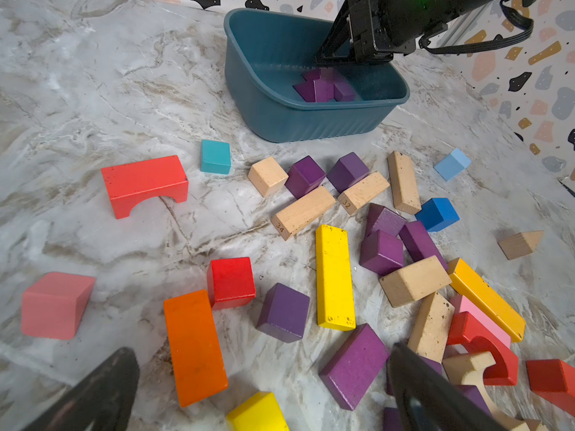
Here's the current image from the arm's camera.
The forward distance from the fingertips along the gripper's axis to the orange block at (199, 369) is 32 millimeters.
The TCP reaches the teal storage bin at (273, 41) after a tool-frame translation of 13 millimeters to the right, 128 millimeters up and 340 millimeters forward.
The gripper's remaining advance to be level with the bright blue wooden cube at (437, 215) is 198 millimeters.
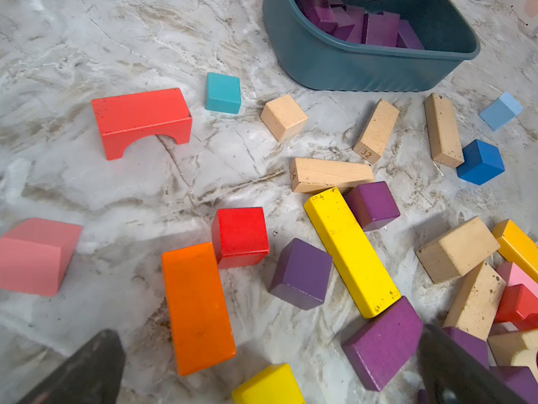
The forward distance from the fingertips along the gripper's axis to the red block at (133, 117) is 123 millimeters.
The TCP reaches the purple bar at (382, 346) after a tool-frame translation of 71 millimeters to the right, 92 millimeters down and 61 millimeters forward.
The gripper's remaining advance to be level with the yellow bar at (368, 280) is 92 millimeters.
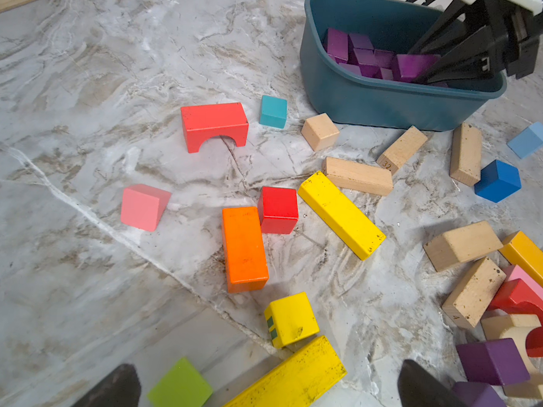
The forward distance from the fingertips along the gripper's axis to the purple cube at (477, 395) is 57 millimeters.
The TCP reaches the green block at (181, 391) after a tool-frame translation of 55 millimeters to the left, 72 millimeters down and 39 millimeters forward.
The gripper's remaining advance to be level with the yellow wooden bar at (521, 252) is 165 millimeters.
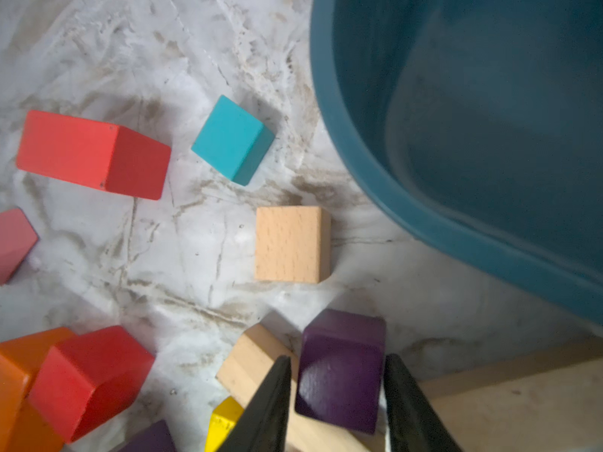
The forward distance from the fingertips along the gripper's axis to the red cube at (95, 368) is 13 millimeters.
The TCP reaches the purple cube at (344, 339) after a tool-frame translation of 2 millimeters to the right, 17 millimeters up and 2 millimeters back.
